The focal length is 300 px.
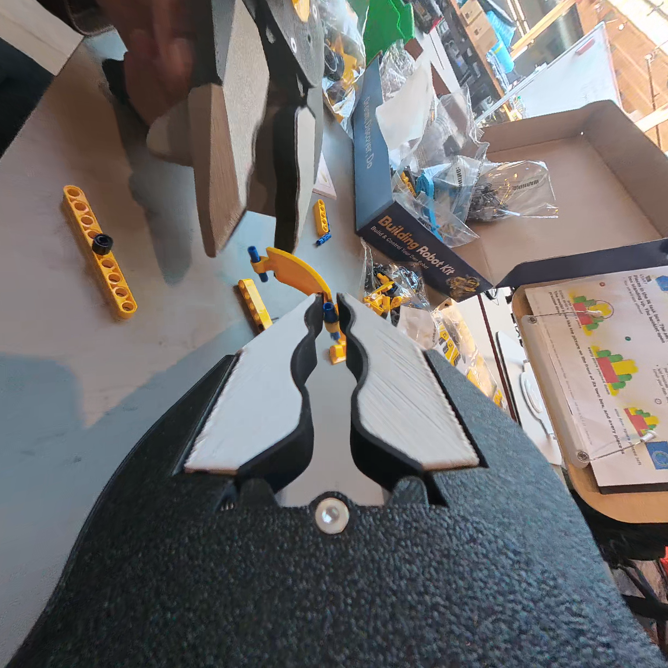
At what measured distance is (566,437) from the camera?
1.299 feet

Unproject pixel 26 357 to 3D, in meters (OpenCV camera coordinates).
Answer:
(-0.128, 0.009, 0.123)

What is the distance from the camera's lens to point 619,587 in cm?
251.2

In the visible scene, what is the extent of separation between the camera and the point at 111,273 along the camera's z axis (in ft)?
0.485

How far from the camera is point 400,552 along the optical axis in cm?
4.8

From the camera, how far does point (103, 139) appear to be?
174 millimetres

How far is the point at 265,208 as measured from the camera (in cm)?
18.3

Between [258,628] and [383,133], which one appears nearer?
[258,628]

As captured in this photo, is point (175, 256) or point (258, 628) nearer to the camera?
point (258, 628)

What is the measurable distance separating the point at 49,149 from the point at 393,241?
28.8cm

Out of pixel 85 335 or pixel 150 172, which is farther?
pixel 150 172

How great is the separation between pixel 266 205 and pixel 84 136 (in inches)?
4.24

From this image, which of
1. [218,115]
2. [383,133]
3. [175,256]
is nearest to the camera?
[218,115]

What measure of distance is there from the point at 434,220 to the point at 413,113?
134 millimetres

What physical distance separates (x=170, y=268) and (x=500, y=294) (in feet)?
2.230

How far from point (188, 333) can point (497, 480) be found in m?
0.164

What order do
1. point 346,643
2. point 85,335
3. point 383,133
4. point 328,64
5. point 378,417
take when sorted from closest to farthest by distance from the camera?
1. point 346,643
2. point 378,417
3. point 85,335
4. point 383,133
5. point 328,64

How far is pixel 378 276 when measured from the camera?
1.048ft

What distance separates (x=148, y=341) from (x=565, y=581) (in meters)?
0.176

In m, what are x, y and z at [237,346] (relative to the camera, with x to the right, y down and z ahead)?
(-0.061, 0.007, 0.190)

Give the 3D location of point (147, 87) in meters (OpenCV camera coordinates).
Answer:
(-0.102, -0.135, 0.158)

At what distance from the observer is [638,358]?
0.406 metres

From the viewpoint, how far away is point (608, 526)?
1290 mm
